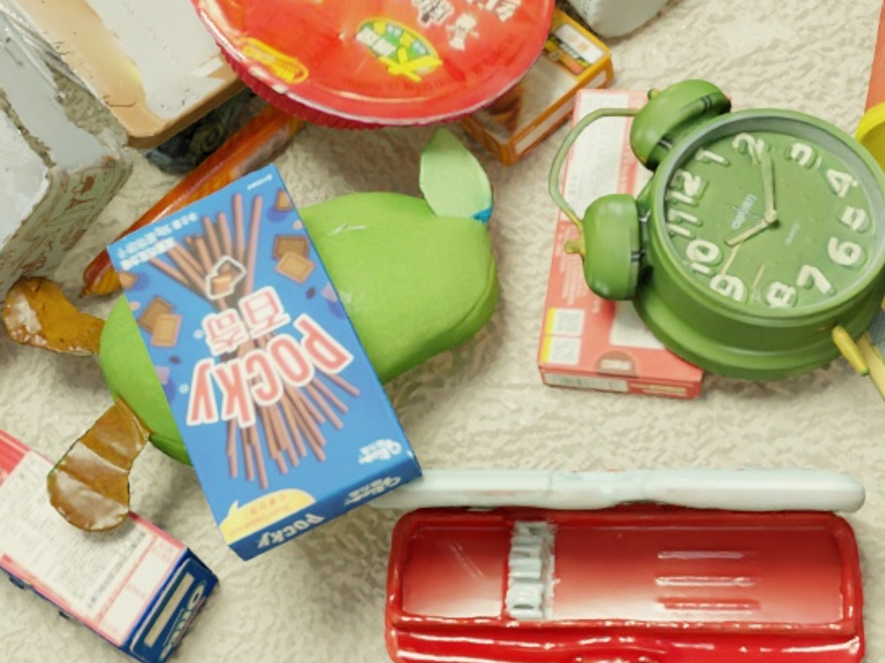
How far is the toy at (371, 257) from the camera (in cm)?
70.8
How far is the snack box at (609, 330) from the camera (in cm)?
71.2
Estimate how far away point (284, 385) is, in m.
0.621
